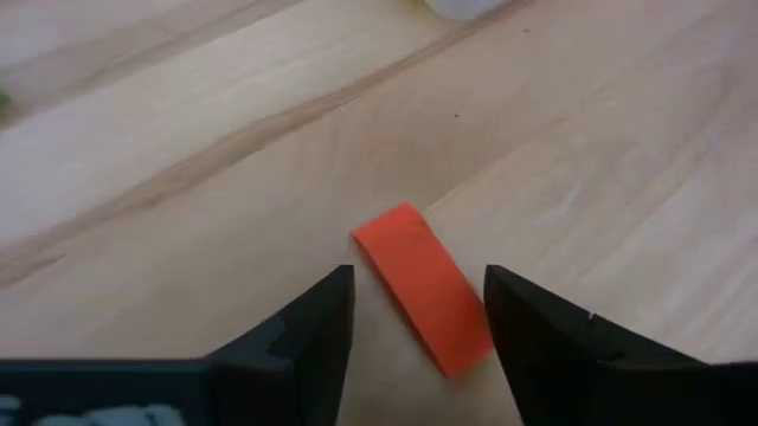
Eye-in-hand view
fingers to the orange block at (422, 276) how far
0.1 inches

